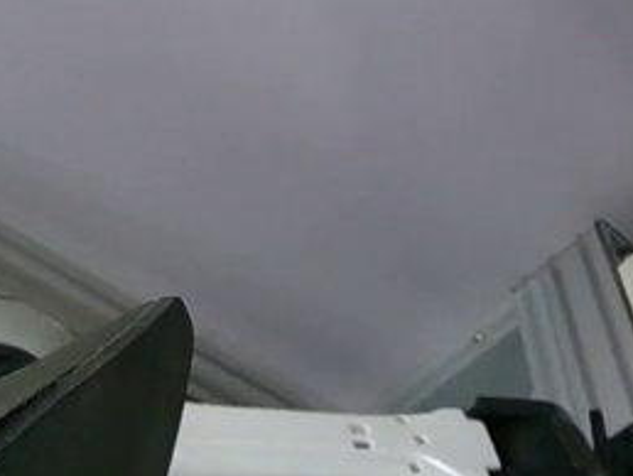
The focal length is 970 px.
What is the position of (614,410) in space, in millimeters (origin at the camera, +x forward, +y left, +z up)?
(618, -195, -114)

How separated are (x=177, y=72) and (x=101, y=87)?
53 mm

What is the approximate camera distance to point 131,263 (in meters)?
0.77

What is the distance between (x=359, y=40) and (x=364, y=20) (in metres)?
0.01

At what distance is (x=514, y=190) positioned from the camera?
28.16 inches

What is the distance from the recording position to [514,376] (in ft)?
2.37

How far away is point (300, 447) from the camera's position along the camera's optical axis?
0.43 metres

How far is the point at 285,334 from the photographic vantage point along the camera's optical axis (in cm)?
81.0

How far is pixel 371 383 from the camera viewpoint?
843mm

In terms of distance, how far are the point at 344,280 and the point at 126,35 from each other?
253mm

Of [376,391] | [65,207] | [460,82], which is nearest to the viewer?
[460,82]

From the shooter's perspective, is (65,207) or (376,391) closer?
(65,207)

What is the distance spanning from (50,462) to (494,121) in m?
0.60

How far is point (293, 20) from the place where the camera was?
2.096ft

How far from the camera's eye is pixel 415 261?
76.0 centimetres

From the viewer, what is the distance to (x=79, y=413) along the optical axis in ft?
0.38

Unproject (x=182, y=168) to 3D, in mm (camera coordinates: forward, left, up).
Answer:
(715, 93, 51)

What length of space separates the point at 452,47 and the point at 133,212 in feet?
0.87

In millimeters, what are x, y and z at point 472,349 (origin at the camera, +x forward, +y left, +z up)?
(788, -128, -91)

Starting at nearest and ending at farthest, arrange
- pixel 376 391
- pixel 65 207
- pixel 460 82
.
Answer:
pixel 460 82, pixel 65 207, pixel 376 391
